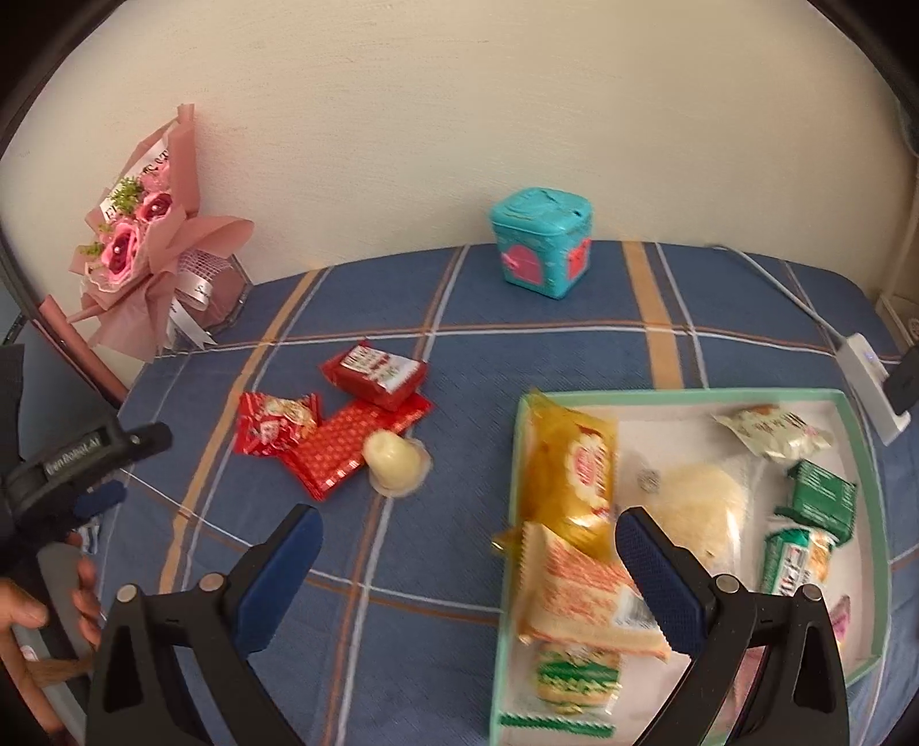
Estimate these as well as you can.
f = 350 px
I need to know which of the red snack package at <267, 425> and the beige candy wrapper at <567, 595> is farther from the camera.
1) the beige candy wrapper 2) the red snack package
2
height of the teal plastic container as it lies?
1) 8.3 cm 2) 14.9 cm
1
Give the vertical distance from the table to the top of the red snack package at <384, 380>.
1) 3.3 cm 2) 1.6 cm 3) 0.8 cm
1
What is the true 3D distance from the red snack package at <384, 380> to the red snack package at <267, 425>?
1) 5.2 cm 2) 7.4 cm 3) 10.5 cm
3
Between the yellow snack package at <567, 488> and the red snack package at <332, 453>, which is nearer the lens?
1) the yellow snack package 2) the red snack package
1
